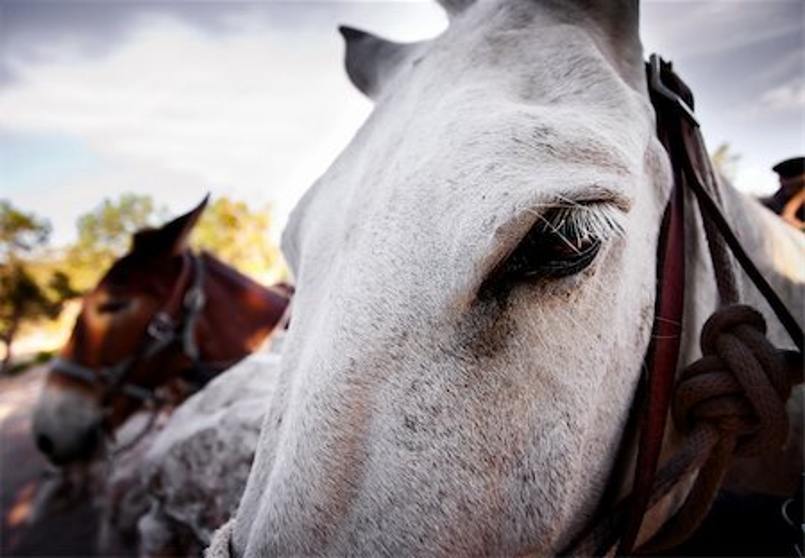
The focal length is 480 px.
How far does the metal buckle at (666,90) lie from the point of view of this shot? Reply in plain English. In this image, the depth of the metal buckle at (666,90) is roughly 10.2 inches.
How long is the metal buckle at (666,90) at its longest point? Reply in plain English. The real-world length of the metal buckle at (666,90) comes to approximately 1.8 inches.
